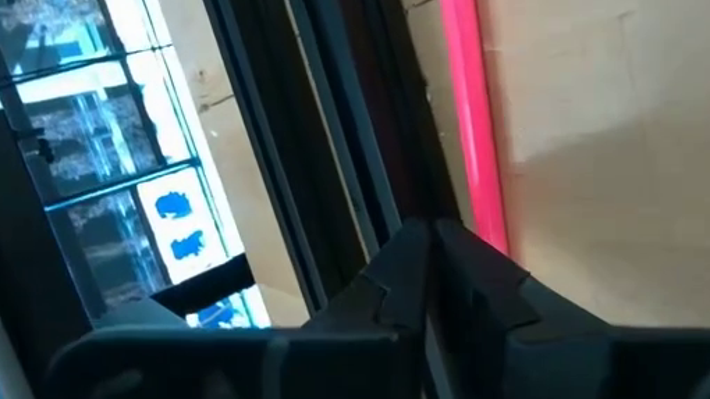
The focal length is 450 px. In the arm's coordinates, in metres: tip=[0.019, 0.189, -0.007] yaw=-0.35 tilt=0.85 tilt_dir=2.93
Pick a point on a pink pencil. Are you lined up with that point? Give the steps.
Pink pencil: at (465, 74)
Spot straight below the gripper: (464, 225)
Gap right in the picture ≈ 0.001 m
Gap up in the picture ≈ 0.041 m
Picture right, in the arm's axes = (cos(yaw), sin(yaw)) = (cos(-0.35), sin(-0.35)) = (0.939, -0.343)
Picture up, in the arm's axes = (-sin(yaw), cos(yaw)) = (0.343, 0.939)
Move = gap right * picture right + gap up * picture up = 0.001 * (0.939, -0.343) + 0.041 * (0.343, 0.939) = (0.015, 0.038) m
Target = tip + move = (0.019, 0.189) + (0.015, 0.038) = (0.034, 0.227) m
Distance to move = sqrt(0.015^2 + 0.038^2) = 0.041 m
Lined up (within 0.02 m)? 0.041 >= 0.02, so no
